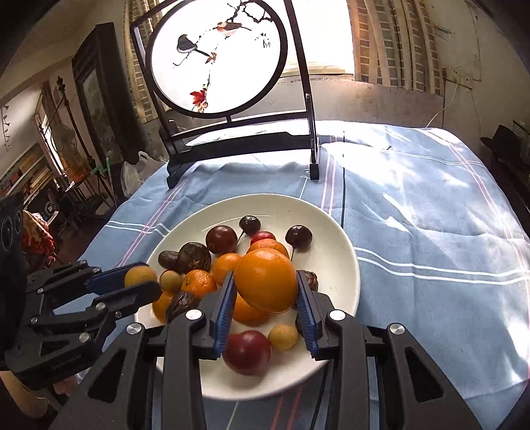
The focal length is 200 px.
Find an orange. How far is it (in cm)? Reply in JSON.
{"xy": [264, 274], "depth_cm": 9.8}
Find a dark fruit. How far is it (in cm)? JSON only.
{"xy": [221, 237], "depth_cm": 23.8}
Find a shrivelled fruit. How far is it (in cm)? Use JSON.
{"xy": [185, 300], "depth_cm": 16.2}
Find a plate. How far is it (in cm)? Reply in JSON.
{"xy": [330, 257], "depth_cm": 21.1}
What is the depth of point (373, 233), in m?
0.241
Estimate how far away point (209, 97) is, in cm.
35.4
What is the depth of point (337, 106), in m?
0.869
